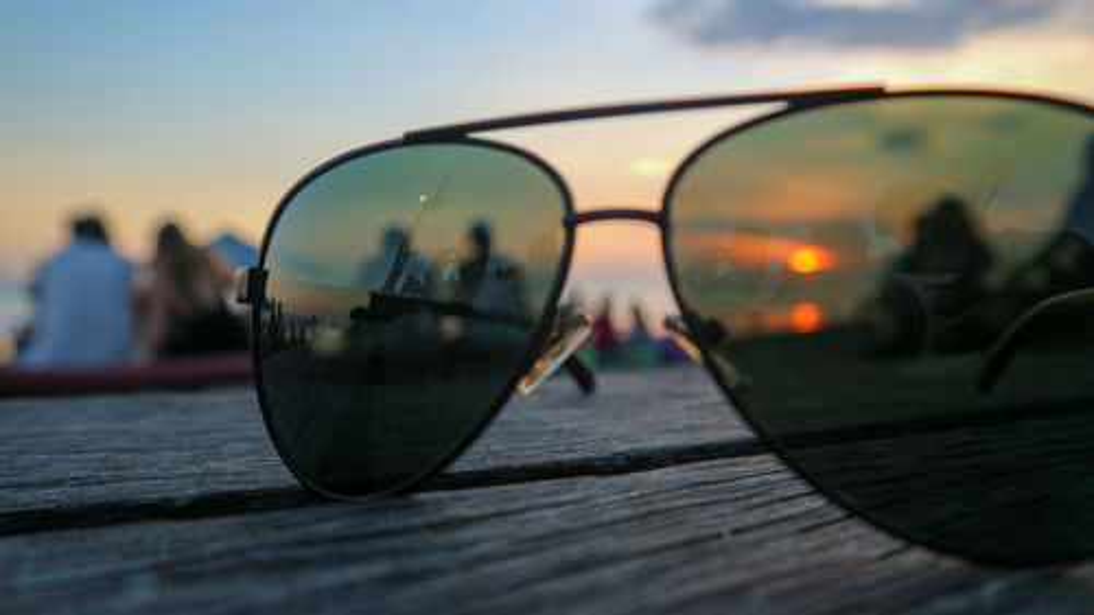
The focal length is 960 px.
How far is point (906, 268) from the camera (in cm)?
110.2
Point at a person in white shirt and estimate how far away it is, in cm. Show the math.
Pixel: (84, 305)
Opposite edges: (68, 366), (101, 222)
Span in pixels = √((101 - 68)² + (366 - 222)²) = 148 px
Real span ≈ 75.0 cm
Distance from the camera = focal length · real span / span in pixels = 960 · 75.0 / 148 = 486.5 cm
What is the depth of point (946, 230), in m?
1.068
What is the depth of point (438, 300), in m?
1.113
